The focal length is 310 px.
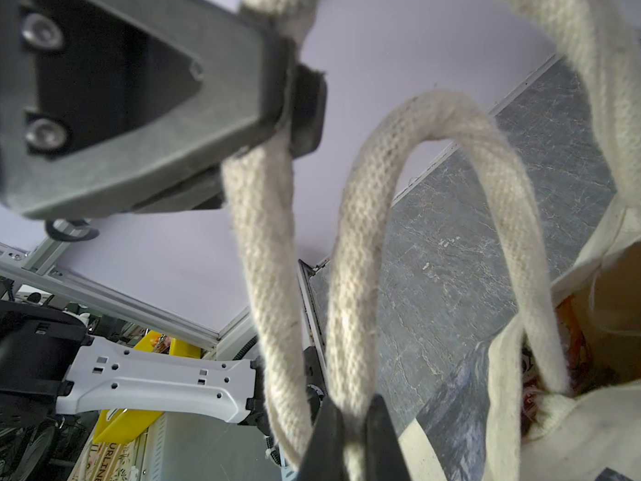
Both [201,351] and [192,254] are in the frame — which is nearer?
[192,254]

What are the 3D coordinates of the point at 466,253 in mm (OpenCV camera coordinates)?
(234, 19, 474)

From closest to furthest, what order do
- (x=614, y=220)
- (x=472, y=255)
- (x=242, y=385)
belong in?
1. (x=614, y=220)
2. (x=242, y=385)
3. (x=472, y=255)

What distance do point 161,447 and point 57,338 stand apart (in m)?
0.545

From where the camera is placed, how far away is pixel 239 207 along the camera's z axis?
7.2 centimetres

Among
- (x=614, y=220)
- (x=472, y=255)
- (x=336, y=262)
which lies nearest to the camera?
(x=336, y=262)

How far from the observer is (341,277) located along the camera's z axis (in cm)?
8.4

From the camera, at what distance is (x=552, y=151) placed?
0.456 metres

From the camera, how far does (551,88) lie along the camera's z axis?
0.511 meters

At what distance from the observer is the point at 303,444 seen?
94mm

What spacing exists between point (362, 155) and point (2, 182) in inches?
3.70

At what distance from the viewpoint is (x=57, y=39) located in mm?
79

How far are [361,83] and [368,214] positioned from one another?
0.543m

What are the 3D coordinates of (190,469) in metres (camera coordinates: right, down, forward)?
(-0.258, 0.432, 0.659)

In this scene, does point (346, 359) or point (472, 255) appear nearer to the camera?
point (346, 359)

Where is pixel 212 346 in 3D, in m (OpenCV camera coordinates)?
(-0.268, 0.252, 0.823)

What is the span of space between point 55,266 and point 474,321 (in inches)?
28.37

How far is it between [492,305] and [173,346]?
729 mm

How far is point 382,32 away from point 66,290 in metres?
0.730

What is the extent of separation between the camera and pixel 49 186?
0.083m

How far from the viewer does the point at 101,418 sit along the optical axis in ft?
2.760

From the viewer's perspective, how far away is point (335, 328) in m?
0.086

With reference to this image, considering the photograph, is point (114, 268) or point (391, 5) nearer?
point (391, 5)
